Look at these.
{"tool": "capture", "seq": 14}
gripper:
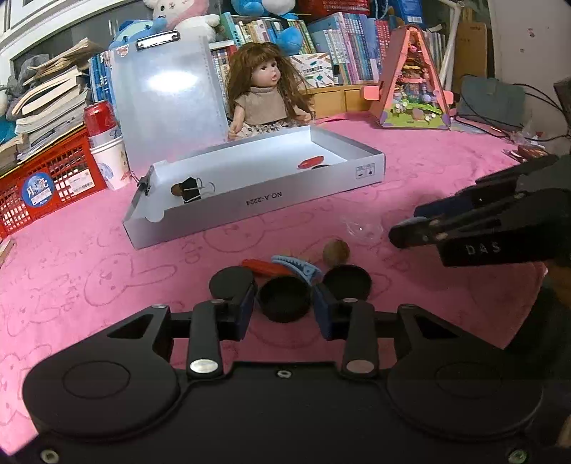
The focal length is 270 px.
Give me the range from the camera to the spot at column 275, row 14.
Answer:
56.0 centimetres
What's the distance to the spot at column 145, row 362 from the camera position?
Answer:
5.6 centimetres
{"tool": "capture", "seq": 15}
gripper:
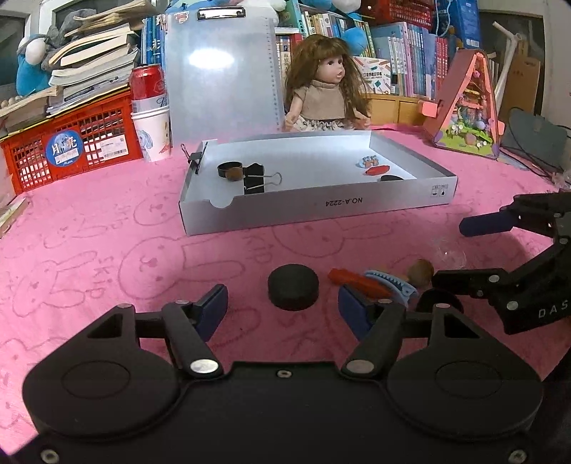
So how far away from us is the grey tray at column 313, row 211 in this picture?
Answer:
24.2 centimetres
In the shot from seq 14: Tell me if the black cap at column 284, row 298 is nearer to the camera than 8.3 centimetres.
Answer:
no
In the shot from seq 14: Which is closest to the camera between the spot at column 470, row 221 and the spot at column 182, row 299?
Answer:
the spot at column 470, row 221
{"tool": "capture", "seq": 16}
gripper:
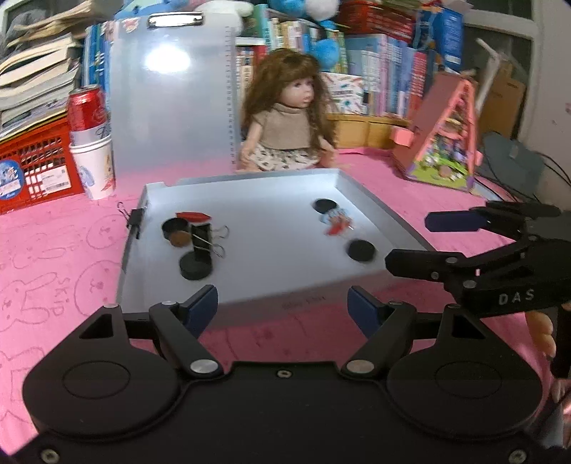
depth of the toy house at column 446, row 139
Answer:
46.0 centimetres
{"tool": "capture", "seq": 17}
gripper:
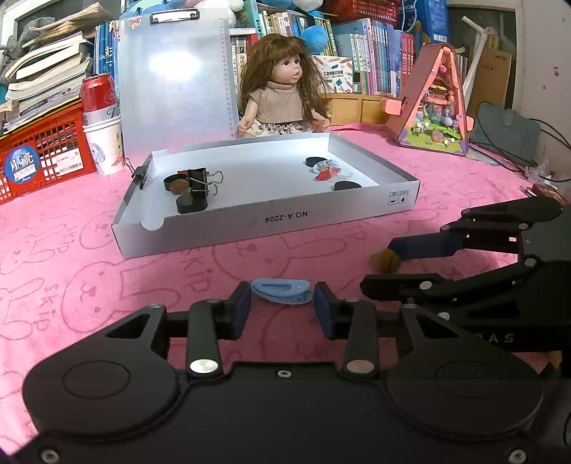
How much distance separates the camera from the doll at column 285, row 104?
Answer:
48.4 centimetres
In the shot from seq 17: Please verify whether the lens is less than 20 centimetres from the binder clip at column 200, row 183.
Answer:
no
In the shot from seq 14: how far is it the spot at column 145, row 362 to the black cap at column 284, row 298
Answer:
12.0 centimetres
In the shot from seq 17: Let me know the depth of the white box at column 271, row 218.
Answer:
22.2 centimetres
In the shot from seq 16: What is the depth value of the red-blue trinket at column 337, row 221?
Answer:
32.9 centimetres
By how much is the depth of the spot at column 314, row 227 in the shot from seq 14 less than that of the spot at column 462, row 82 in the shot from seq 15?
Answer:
16.0 centimetres
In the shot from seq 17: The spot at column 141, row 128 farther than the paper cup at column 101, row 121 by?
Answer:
6.5 centimetres
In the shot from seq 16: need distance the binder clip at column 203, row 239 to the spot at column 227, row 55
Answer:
33.8 centimetres
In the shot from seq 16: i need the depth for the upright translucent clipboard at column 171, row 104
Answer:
38.2 centimetres
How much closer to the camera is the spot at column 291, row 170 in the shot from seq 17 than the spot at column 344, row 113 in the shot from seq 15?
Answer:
15.0 centimetres
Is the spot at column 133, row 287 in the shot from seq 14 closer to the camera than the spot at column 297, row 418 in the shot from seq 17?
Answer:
no
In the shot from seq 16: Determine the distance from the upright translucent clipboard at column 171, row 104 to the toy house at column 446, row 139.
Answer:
53.1 centimetres
